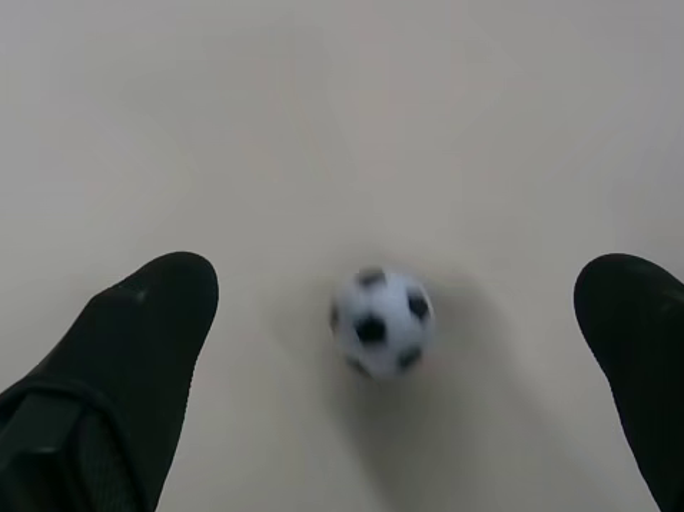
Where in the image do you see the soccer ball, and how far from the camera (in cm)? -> (384,322), 12.0 cm
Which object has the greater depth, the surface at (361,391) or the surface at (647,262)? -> the surface at (361,391)
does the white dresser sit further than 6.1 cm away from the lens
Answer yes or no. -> I don't see the white dresser anywhere in the frame.
